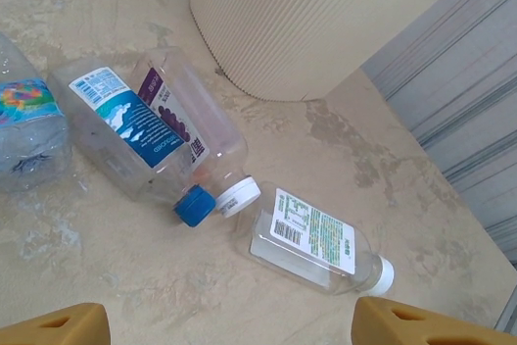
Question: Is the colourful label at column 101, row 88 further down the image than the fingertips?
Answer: no

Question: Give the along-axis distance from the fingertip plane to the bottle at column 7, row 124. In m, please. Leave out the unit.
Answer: 0.166

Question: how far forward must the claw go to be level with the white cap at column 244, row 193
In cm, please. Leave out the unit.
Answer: 21.0

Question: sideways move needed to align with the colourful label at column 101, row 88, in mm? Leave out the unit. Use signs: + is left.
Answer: 97

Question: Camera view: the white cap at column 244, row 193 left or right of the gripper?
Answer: right

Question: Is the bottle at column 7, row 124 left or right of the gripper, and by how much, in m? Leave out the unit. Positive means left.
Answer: 0.143

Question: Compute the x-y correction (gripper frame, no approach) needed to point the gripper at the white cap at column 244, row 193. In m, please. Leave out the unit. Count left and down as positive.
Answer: (-0.014, 0.080)

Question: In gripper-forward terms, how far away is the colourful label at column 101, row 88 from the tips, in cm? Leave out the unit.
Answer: 22.2

